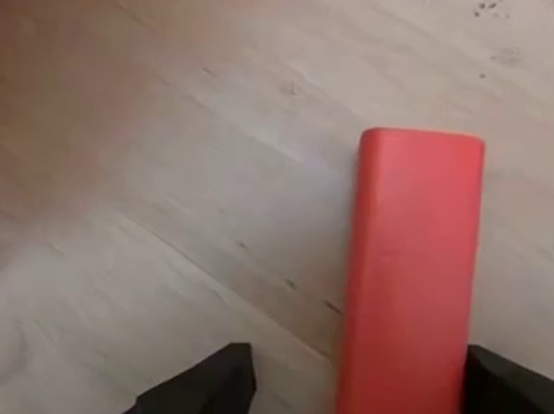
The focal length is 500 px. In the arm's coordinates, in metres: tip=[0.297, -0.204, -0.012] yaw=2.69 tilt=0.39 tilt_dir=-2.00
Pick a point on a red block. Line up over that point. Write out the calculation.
Red block: pixel (408, 320)
Where the gripper would land: (357, 359)
Offset right in the picture ≈ 0.008 m
Offset up in the picture ≈ 0.009 m
Picture right, in the arm's axes = (cos(yaw), sin(yaw)) = (cos(2.69), sin(2.69)) = (-0.900, 0.436)
Picture up, in the arm's axes = (-sin(yaw), cos(yaw)) = (-0.436, -0.900)
Move = offset right · picture right + offset up · picture up = 0.008 · (-0.900, 0.436) + 0.009 · (-0.436, -0.900) = (-0.011, -0.005) m
Goal = tip + move = (0.297, -0.204) + (-0.011, -0.005) = (0.286, -0.209) m
Distance to move = √((-0.011)² + (-0.005)²) = 0.012 m
Lined up before moving (within 0.02 m)? 0.012 < 0.02, so yes
